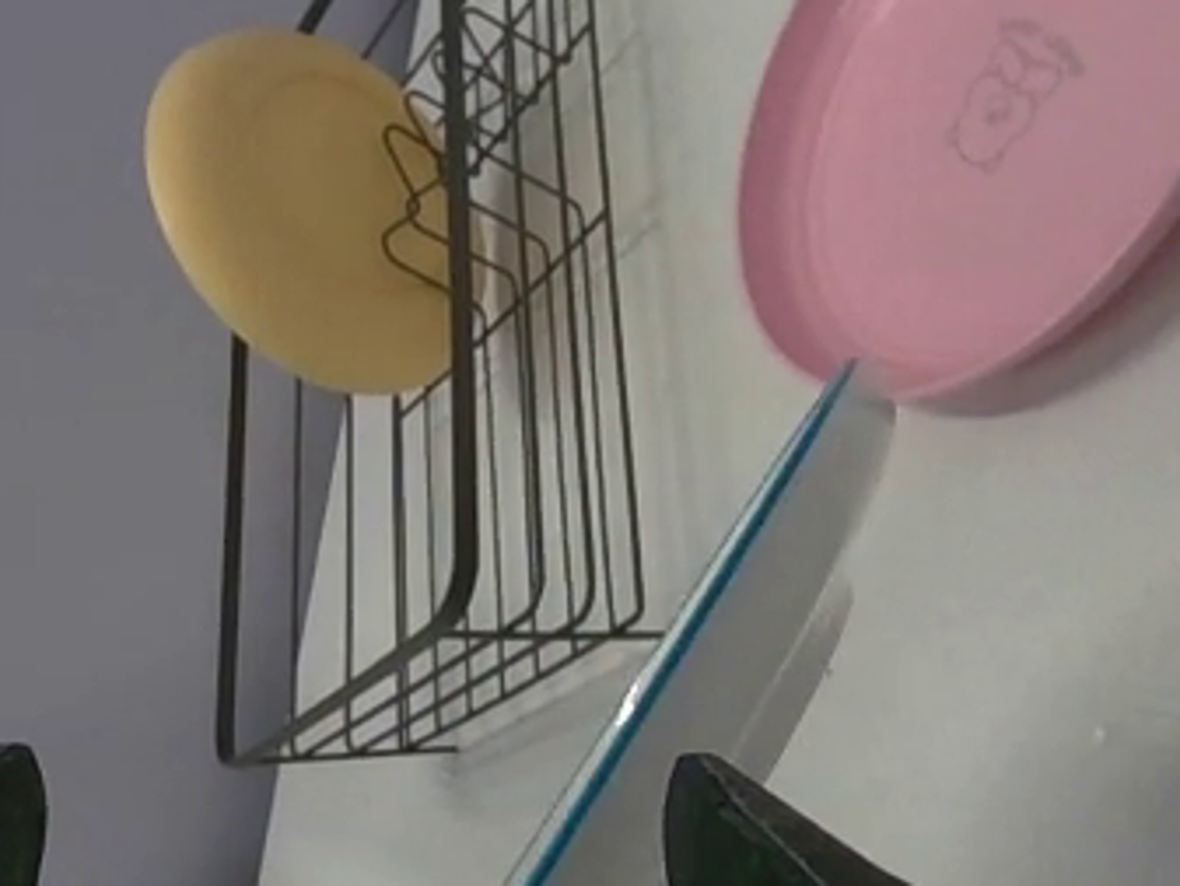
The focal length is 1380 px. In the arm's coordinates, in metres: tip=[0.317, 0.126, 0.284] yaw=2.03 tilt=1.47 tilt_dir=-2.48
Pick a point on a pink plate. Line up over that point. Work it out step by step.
Pink plate: at (1020, 68)
Going straight down, the gripper lands: right of the picture
Error right in the picture ≈ -0.055 m
Error up in the picture ≈ 0.289 m
Picture right, in the arm's axes = (cos(yaw), sin(yaw)) = (cos(2.03), sin(2.03)) = (-0.443, 0.896)
Picture up, in the arm's axes = (-sin(yaw), cos(yaw)) = (-0.896, -0.443)
Move = error right × picture right + error up × picture up = -0.055 × (-0.443, 0.896) + 0.289 × (-0.896, -0.443) = (-0.235, -0.177) m
Goal = tip + move = (0.317, 0.126) + (-0.235, -0.177) = (0.082, -0.051) m
Length of the move = √((-0.235)² + (-0.177)²) = 0.294 m
Lined up before moving (within 0.02 m)? 0.294 ≥ 0.02, so no
